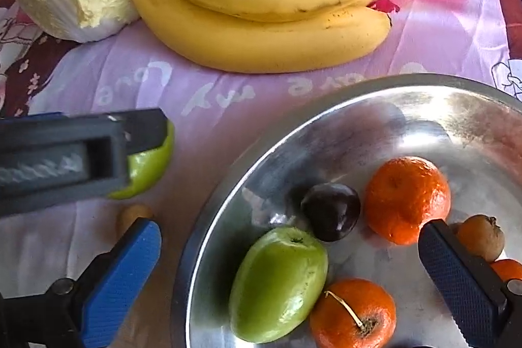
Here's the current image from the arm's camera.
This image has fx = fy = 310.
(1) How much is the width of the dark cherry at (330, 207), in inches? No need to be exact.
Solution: 1 inch
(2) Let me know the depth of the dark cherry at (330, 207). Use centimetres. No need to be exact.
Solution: 13 centimetres
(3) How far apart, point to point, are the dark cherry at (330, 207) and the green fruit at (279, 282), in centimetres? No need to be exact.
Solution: 4 centimetres
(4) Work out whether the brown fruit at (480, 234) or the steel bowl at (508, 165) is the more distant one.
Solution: The steel bowl
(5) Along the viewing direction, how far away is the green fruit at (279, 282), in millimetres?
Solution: 110 millimetres
